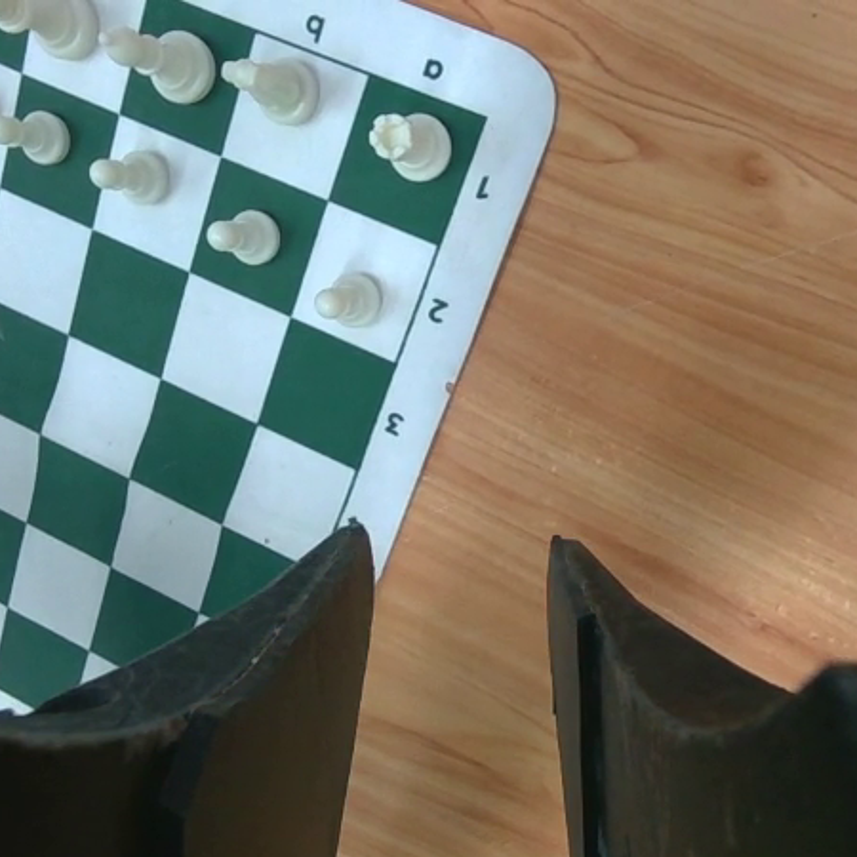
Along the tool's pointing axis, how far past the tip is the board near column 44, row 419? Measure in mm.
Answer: About 107 mm.
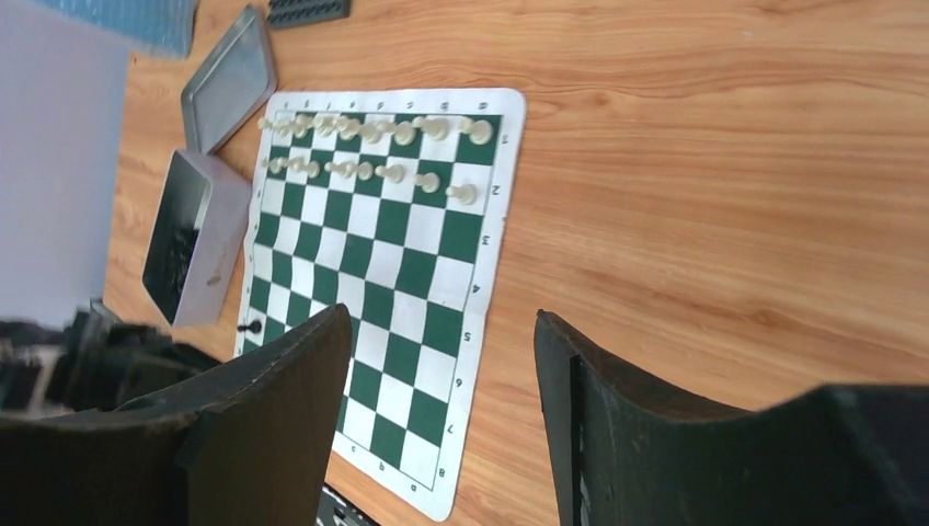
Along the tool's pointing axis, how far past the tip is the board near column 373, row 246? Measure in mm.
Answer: About 196 mm.
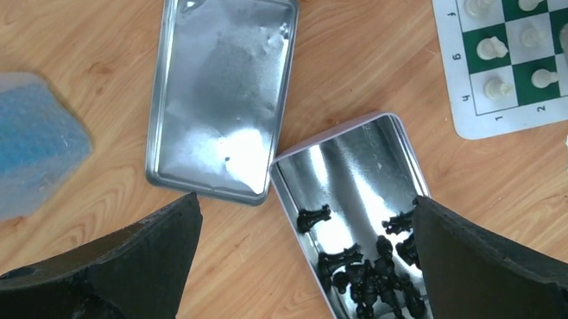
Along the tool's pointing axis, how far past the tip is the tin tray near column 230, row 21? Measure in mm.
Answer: About 224 mm.
